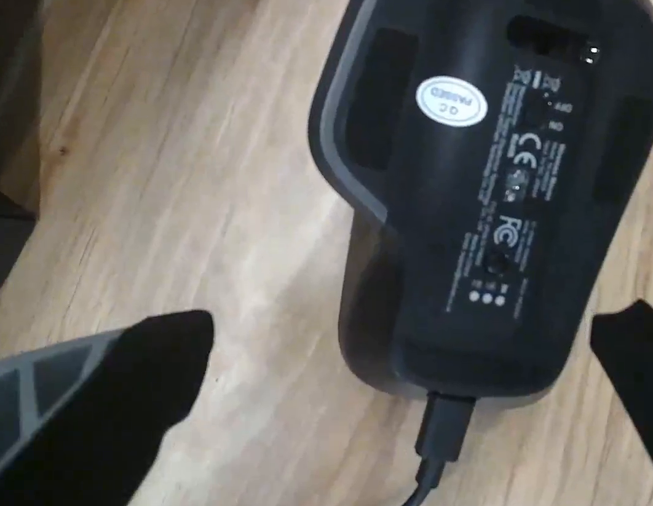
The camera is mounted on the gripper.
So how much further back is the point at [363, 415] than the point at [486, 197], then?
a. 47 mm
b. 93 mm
a. 47 mm
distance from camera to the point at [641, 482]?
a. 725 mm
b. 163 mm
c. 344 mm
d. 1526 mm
b. 163 mm
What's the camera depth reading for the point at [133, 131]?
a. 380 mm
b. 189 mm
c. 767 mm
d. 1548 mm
b. 189 mm
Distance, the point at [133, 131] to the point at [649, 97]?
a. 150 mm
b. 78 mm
a. 150 mm
